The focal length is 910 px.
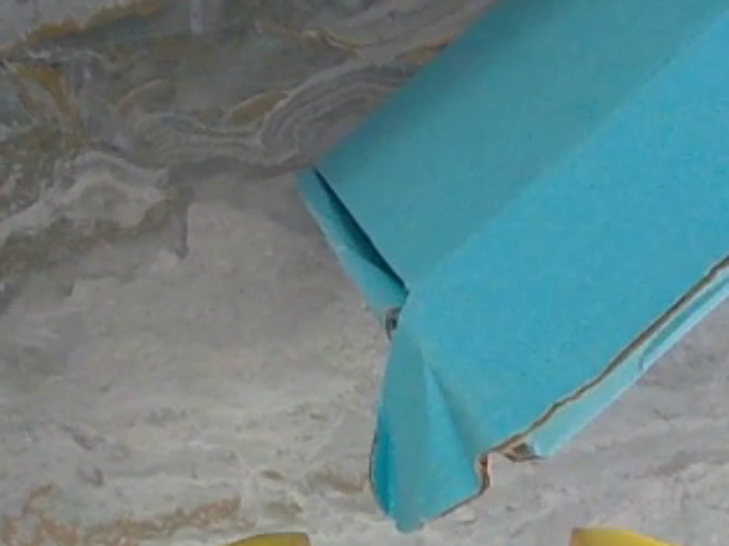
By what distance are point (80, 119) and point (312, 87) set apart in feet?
0.199

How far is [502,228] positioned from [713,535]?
138 mm

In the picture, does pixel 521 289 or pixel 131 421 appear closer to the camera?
pixel 521 289

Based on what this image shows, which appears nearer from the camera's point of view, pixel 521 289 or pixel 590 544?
pixel 590 544

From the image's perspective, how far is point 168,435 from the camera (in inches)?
9.68

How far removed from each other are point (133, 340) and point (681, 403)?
14.7 cm

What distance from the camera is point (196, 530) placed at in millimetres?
248

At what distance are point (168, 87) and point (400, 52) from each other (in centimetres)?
6.1

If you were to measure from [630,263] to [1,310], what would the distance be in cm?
16.6

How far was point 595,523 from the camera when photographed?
25.2 centimetres

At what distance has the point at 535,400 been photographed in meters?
0.160

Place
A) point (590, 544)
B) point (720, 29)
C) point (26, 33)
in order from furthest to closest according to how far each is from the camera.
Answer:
point (26, 33) > point (720, 29) > point (590, 544)

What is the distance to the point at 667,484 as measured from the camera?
0.806ft

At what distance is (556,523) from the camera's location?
0.247 m

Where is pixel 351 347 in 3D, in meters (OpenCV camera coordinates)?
(-0.003, 0.020, 0.244)

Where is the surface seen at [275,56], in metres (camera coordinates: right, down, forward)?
(-0.023, -0.056, 0.238)

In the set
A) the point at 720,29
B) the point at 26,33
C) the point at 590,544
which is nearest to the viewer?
the point at 590,544

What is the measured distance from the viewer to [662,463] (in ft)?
0.804

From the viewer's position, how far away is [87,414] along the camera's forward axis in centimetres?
24.6

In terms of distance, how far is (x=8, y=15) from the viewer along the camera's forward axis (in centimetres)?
23.8

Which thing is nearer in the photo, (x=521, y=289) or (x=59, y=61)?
(x=521, y=289)

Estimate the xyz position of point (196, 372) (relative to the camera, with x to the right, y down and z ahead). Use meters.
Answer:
(-0.044, 0.026, 0.244)

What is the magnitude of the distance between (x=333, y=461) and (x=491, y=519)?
4.5 centimetres
